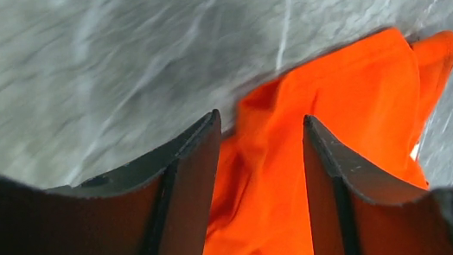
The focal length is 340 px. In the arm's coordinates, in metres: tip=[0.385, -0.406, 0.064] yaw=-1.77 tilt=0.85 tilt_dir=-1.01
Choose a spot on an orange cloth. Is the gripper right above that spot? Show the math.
Orange cloth: at (374, 91)
Going straight down, the gripper lands at: (210, 91)
Offset right in the picture ≈ 0.119 m
Offset up in the picture ≈ -0.021 m
Picture right, in the arm's axes = (cos(yaw), sin(yaw)) = (cos(-1.77), sin(-1.77)) = (-0.198, -0.980)
Picture up, in the arm's axes = (-sin(yaw), cos(yaw)) = (0.980, -0.198)
Move = offset right · picture right + offset up · picture up = 0.119 · (-0.198, -0.980) + (-0.021) · (0.980, -0.198) = (-0.044, -0.112) m
Target = tip + move = (0.385, -0.406) + (-0.044, -0.112) = (0.341, -0.518) m
Length of the move = √((-0.044)² + (-0.112)²) = 0.120 m
Lined up (within 0.02 m)? 0.120 ≥ 0.02, so no
